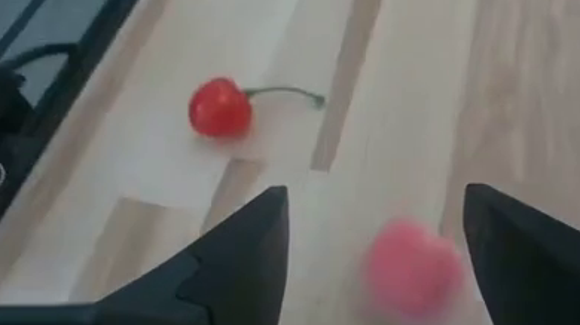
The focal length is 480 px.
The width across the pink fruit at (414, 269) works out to 2.8 centimeters.
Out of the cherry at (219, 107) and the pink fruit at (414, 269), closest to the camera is the pink fruit.
